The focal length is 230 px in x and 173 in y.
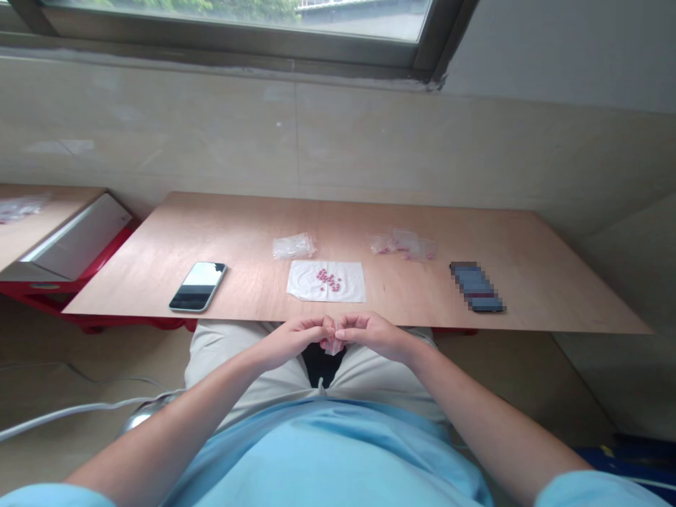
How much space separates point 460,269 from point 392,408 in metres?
0.434

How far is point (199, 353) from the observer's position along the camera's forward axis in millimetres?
417

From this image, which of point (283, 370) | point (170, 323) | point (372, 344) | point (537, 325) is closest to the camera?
point (372, 344)

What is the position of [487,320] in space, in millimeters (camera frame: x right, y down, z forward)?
(318, 190, 504)

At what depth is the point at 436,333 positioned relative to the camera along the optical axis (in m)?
1.063

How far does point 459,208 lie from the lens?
809 mm

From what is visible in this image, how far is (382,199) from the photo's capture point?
30.59 inches

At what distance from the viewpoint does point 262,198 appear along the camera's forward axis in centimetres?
75.2

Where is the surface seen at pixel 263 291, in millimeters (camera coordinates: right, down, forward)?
(-164, 110, 504)

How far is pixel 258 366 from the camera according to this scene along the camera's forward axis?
0.301m

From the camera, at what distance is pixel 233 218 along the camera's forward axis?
2.186ft

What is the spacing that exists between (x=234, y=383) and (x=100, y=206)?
80.7cm

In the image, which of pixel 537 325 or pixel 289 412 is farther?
pixel 537 325

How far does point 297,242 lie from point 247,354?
372mm

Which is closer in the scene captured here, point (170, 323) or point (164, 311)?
point (164, 311)

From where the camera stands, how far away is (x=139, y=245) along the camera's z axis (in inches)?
22.25

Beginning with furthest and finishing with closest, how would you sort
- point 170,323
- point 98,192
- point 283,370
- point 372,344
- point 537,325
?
point 170,323 → point 98,192 → point 537,325 → point 283,370 → point 372,344

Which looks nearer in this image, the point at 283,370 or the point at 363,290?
the point at 283,370

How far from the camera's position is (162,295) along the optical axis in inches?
18.29

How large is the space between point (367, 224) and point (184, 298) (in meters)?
0.519

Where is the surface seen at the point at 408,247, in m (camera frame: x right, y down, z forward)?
(0.190, -0.022, 0.641)

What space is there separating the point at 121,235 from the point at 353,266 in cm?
79.3

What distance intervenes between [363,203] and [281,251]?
0.371 m
